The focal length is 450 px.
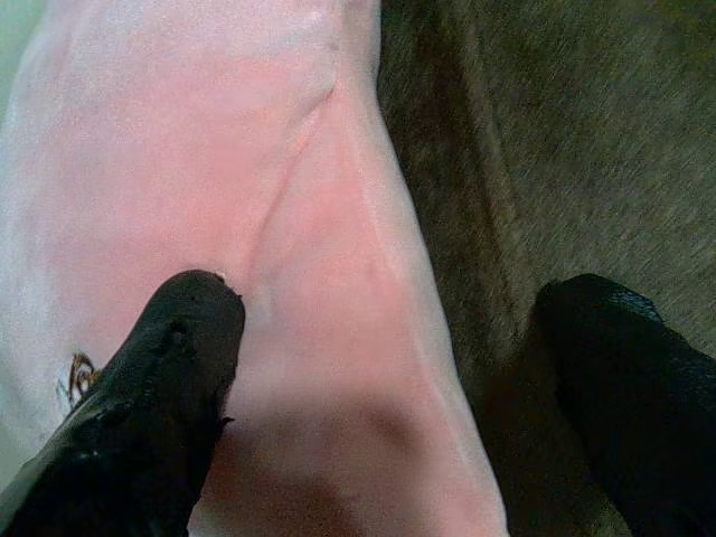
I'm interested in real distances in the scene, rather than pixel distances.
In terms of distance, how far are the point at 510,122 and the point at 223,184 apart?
7.0 cm

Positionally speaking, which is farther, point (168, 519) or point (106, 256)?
point (106, 256)

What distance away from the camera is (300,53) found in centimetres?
10.0

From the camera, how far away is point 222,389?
0.304 ft

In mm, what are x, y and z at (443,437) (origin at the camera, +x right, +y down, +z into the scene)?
(15, 30, 80)

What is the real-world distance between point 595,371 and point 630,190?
0.150 ft

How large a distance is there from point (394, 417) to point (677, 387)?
4.4 centimetres

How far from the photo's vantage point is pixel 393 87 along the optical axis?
0.12 m

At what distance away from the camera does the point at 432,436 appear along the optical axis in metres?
0.08

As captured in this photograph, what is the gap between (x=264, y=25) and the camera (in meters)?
0.10

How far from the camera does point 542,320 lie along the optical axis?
0.10m

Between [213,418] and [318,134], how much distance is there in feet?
0.21

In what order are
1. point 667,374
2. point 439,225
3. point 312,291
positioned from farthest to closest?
point 439,225
point 312,291
point 667,374

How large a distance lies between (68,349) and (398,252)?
0.297 feet

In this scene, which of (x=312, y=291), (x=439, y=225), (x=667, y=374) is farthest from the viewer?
(x=439, y=225)

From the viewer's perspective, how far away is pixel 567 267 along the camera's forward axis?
0.10 meters

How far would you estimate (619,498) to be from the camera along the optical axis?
0.07m

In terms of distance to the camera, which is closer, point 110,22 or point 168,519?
point 168,519

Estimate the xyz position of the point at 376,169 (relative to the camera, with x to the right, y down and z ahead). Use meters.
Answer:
(0.004, -0.021, 0.101)

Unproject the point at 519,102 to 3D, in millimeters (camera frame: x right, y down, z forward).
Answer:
(39, -40, 111)

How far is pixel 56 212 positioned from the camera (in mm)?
121

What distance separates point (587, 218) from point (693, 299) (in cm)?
3.3

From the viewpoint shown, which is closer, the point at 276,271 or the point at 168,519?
the point at 168,519
